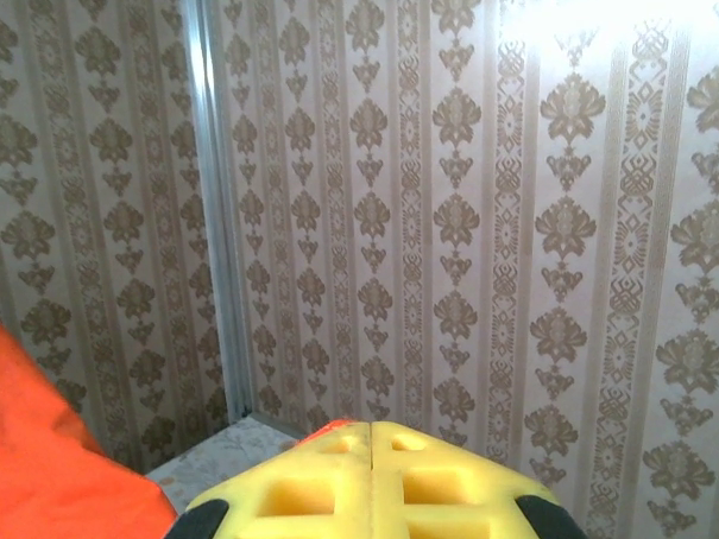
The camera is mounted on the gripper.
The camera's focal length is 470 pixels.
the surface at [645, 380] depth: 20.5 in
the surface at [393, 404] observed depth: 30.2 in
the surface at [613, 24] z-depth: 18.4 in
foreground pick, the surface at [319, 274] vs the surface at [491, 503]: the surface at [491, 503]
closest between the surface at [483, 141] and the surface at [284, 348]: the surface at [483, 141]
